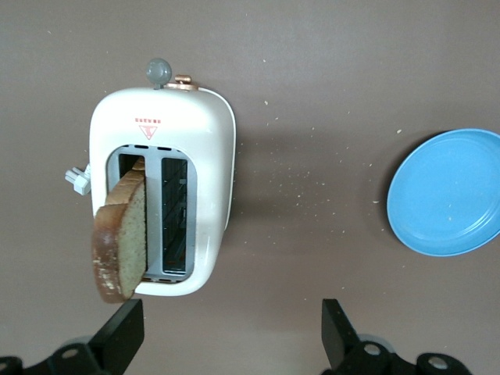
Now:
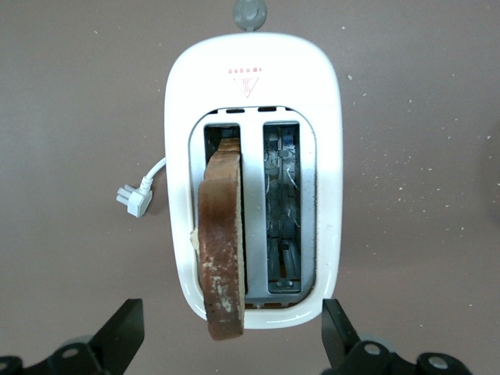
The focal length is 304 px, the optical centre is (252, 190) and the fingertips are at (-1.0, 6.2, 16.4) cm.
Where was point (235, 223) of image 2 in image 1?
[116, 237]
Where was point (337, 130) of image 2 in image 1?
[214, 168]
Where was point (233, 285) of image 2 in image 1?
[113, 274]
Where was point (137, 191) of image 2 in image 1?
[82, 174]
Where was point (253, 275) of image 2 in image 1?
[152, 259]
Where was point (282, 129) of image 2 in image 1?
[178, 160]
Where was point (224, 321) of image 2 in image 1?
[109, 294]
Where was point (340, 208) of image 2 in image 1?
[214, 221]
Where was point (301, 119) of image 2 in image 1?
[188, 158]
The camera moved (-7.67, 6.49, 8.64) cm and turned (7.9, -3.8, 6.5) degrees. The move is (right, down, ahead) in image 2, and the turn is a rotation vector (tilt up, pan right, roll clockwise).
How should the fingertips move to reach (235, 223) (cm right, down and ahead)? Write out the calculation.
Same point in image 1: (116, 237)
Lens distortion: small
Corrected for the turn = (116, 237) rotated by (-7.9, 3.8, -6.5) degrees = (144, 294)
Shift in x = 144 - 235 = -91 px
Pixels from centre = 144 - 252 = -108 px
Depth = (focal length * move right - pixels from centre * move ahead) / shift = (304 * (-7.67) - (-108) * 8.64) / (-91) = (-2331.68 - (-933.12)) / (-91) = -1398.56 / (-91) = 15.4 cm
Right of the camera = (x - centre x) * depth / focal length = (235 - 252) * 15.4 / 304 = -0.9 cm
Down from the camera = (y - centre y) * depth / focal length = (223 - 190) * 15.4 / 304 = 1.7 cm
From the fingertips = (right, down, depth) - fingertips = (-0.9, 1.7, 15.4) - (-1.0, 6.2, 16.4) = (0.1, -4.5, -1.0) cm
Between the fingers? no
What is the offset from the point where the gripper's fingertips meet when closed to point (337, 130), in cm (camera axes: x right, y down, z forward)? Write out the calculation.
Same point in image 1: (214, 168)
Lens distortion: small
Corrected for the turn = (214, 168) rotated by (-7.9, 3.8, -6.5) degrees = (234, 213)
Shift in x = 234 - 337 = -103 px
Pixels from centre = 234 - 252 = -18 px
Depth = (focal length * move right - pixels from centre * move ahead) / shift = (304 * (-7.67) - (-18) * 8.64) / (-103) = (-2331.68 - (-155.52)) / (-103) = -2176.16 / (-103) = 21.1 cm
Right of the camera = (x - centre x) * depth / focal length = (337 - 252) * 21.1 / 304 = 5.9 cm
Down from the camera = (y - centre y) * depth / focal length = (130 - 190) * 21.1 / 304 = -4.2 cm
From the fingertips = (right, down, depth) - fingertips = (5.9, -4.2, 21.1) - (-1.0, 6.2, 16.4) = (6.9, -10.4, 4.7) cm
Between the fingers? no
